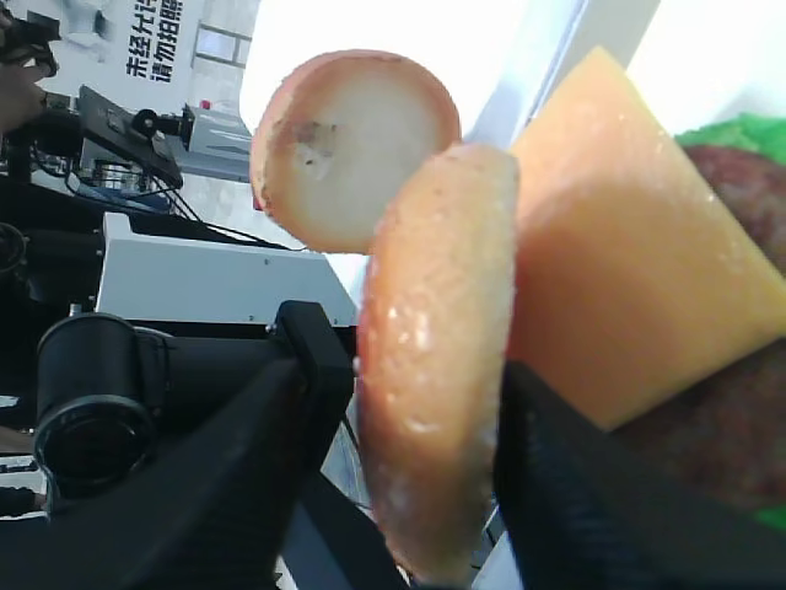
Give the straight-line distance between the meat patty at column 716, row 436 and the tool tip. That's about 7.4 cm.
